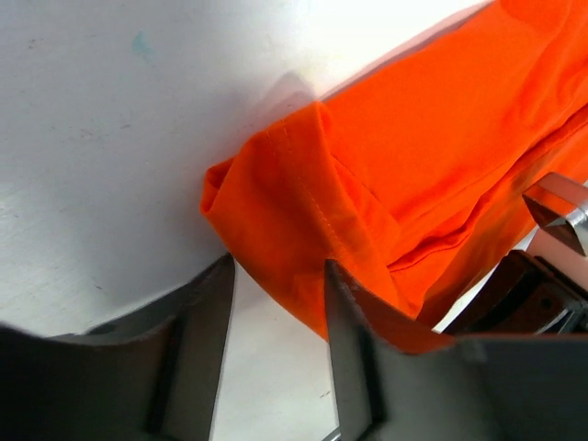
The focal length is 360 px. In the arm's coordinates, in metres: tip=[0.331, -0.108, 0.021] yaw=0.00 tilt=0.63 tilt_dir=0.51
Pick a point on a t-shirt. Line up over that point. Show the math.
T-shirt: pixel (367, 184)
Spot straight below the gripper: (278, 265)
Error right in the image ≈ 0.054 m
Error up in the image ≈ 0.019 m
Image right, in the arm's axes = (cos(yaw), sin(yaw)) = (cos(0.00), sin(0.00)) = (1.000, 0.000)
Image up, in the arm's axes = (-sin(yaw), cos(yaw)) = (0.000, 1.000)
Move = error right × image right + error up × image up = 0.054 × (1.000, 0.000) + 0.019 × (0.000, 1.000) = (0.054, 0.019) m
Target = tip + move = (0.331, -0.108) + (0.054, 0.019) = (0.385, -0.089) m
Distance to move = √(0.054² + 0.019²) = 0.057 m
Lined up before moving (within 0.02 m)? 0.057 ≥ 0.02, so no
